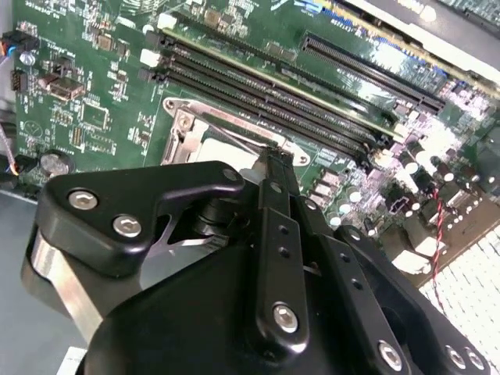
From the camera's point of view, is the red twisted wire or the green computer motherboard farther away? red twisted wire
